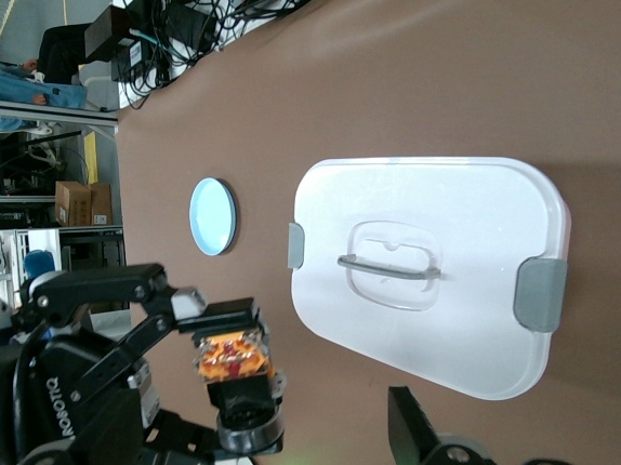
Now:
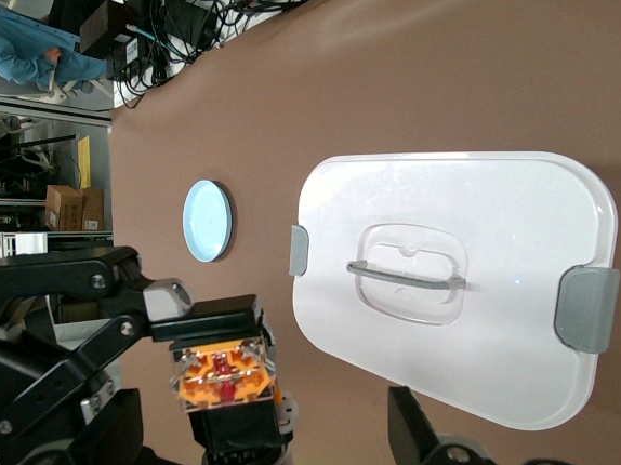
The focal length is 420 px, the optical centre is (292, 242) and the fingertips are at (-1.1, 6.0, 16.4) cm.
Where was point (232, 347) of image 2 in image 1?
[236, 337]
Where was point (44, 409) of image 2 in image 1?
[103, 383]
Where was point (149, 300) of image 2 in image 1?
[176, 304]
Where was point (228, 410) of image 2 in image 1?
[235, 382]
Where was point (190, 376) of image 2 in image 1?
[207, 358]
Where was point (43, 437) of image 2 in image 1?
[102, 403]
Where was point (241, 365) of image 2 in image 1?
[243, 349]
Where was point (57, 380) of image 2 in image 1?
[112, 362]
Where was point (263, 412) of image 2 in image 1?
[260, 383]
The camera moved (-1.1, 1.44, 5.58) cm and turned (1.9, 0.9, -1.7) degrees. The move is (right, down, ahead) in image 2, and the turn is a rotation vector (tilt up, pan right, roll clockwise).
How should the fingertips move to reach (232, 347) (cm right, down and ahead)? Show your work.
Match in image 1: (236, 337)
Lens distortion: small
Without the rotation = (236, 337) rotated by (-1.9, -0.9, 1.7) degrees = (226, 350)
Shift in x = 226 - 232 = -6 px, too small to triangulate
Estimated depth: about 15.1 cm
Right of the camera = (x - centre x) * depth / focal length = (232 - 292) * 15.1 / 420 = -2.2 cm
Down from the camera = (y - centre y) * depth / focal length = (347 - 242) * 15.1 / 420 = 3.8 cm
From the fingertips = (right, down, depth) - fingertips = (-2.2, 3.8, 15.1) - (-1.1, 6.0, 16.4) = (-1.1, -2.2, -1.3) cm
If I closed now, would that point be between the fingertips? no
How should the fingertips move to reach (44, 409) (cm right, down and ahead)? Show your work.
Match in image 1: (103, 383)
Lens distortion: small
Without the rotation = (103, 383) rotated by (-1.9, -0.9, 1.7) degrees = (88, 394)
Shift in x = 88 - 44 = 44 px
Pixels from centre = 88 - 292 = -204 px
Depth = (focal length * move right - pixels from centre * move ahead) / shift = (420 * (-1.1) - (-204) * 5.58) / 44 = (-462 - (-1138.32)) / 44 = 676.32 / 44 = 15.4 cm
Right of the camera = (x - centre x) * depth / focal length = (44 - 292) * 15.4 / 420 = -9.1 cm
Down from the camera = (y - centre y) * depth / focal length = (409 - 242) * 15.4 / 420 = 6.1 cm
From the fingertips = (right, down, depth) - fingertips = (-9.1, 6.1, 15.4) - (-1.1, 6.0, 16.4) = (-8.0, 0.1, -1.0) cm
If I closed now, would that point be between the fingertips? no
